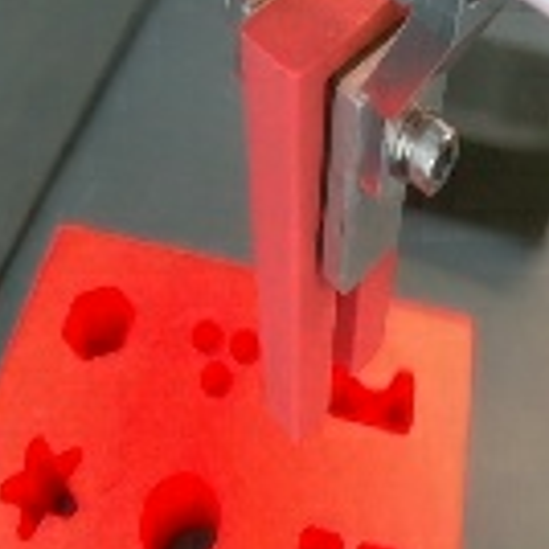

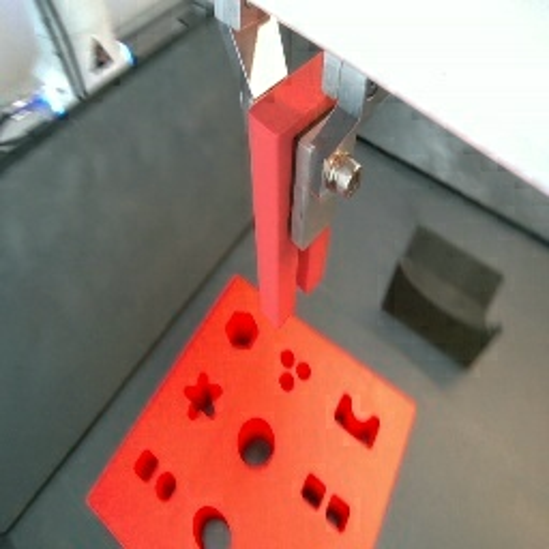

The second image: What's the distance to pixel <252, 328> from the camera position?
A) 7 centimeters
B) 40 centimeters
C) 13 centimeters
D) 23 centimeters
B)
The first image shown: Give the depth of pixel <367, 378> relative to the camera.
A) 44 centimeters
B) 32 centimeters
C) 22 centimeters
B)
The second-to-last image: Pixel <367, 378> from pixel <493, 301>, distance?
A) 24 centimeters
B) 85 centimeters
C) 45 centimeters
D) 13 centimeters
D)
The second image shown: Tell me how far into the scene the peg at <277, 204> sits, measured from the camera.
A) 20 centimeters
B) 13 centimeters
B)
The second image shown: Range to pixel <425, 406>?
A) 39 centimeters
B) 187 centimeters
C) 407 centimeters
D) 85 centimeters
A)
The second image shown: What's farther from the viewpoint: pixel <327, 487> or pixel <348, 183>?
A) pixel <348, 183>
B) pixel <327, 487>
B)
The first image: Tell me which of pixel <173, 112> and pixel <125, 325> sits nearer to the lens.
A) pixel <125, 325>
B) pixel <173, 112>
A)
